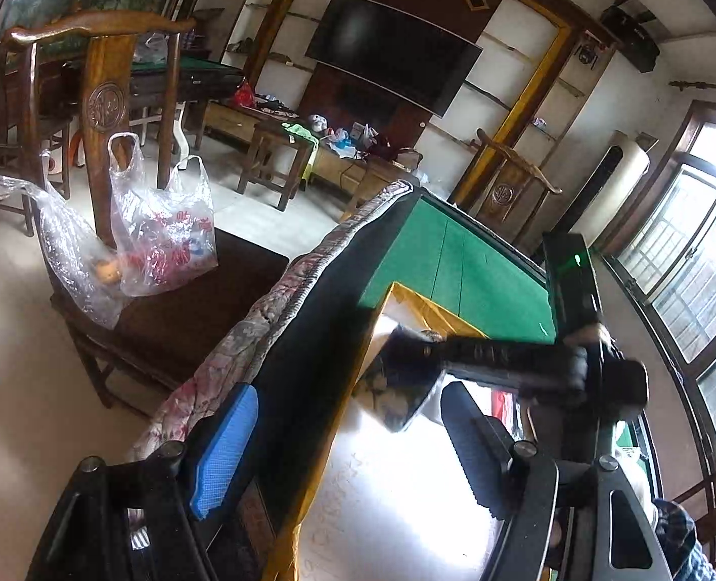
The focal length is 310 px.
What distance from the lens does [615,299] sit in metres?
1.500

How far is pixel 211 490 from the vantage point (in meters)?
0.063

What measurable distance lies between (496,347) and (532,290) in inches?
24.57

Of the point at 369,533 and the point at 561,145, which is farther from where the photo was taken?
the point at 561,145

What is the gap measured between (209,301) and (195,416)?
42.2 centimetres

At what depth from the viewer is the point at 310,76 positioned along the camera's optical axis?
2.198 meters

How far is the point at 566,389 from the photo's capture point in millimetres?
121

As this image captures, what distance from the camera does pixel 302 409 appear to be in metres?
0.220

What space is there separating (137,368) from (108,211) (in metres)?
0.283

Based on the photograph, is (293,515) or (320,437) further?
(320,437)

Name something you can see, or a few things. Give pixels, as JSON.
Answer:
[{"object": "wooden chair", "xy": [106, 125]}]

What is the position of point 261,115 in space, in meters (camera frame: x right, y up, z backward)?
(-0.720, 1.347, -2.035)

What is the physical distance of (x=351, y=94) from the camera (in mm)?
2190

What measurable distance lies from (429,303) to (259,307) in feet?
0.579

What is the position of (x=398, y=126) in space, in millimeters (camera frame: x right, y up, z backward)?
(331, 1318, -2240)

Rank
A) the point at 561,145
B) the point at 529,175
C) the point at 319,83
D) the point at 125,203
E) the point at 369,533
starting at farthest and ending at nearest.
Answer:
the point at 319,83
the point at 561,145
the point at 529,175
the point at 125,203
the point at 369,533

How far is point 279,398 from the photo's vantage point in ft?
0.708

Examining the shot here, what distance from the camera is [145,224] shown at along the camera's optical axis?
1.467 ft
